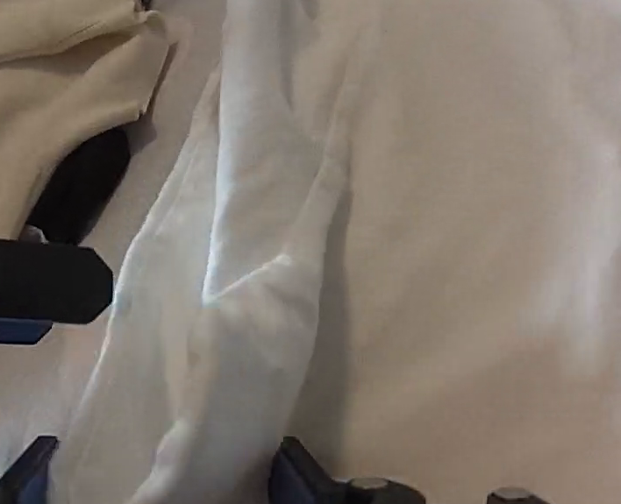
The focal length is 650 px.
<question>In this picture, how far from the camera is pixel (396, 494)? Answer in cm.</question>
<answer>The depth is 9.1 cm.</answer>
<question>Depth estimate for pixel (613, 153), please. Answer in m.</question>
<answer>About 0.161 m.</answer>
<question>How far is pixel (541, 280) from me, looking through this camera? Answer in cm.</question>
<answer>I'd estimate 15.3 cm.</answer>
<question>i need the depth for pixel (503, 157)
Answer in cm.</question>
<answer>Its depth is about 17.9 cm.</answer>
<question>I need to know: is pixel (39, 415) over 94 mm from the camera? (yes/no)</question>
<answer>Yes.</answer>
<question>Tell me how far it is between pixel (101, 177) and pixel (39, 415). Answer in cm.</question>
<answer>Straight line: 11.3 cm.</answer>
